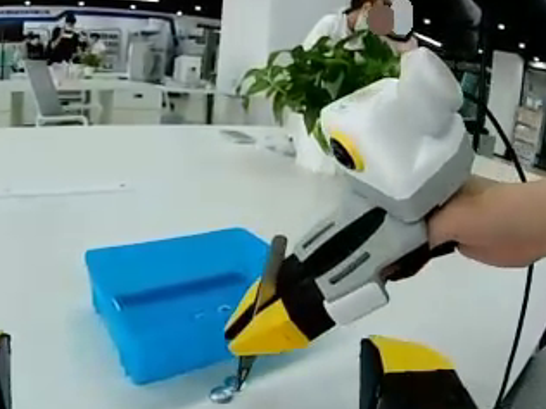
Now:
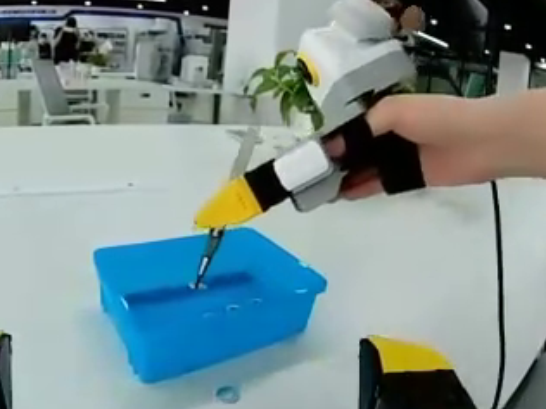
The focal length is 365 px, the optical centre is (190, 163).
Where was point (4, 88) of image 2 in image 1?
out of view
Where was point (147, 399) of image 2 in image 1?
[140, 400]
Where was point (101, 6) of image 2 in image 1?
[94, 6]
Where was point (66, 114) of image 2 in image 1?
[59, 115]
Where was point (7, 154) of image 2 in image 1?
[0, 155]
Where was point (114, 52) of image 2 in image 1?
[107, 53]
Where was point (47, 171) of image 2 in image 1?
[39, 172]
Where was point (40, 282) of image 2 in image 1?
[32, 283]
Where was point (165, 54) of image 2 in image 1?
[157, 54]
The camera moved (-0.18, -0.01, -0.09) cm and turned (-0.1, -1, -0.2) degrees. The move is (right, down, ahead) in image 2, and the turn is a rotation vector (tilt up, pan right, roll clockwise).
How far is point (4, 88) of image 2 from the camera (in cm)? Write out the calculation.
Match in image 1: out of view, so can't triangulate
Estimated depth ≈ 235.4 cm
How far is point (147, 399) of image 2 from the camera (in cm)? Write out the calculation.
Match in image 1: (140, 400)
Lens distortion: too large to triangulate
Estimated depth ≈ 21.3 cm
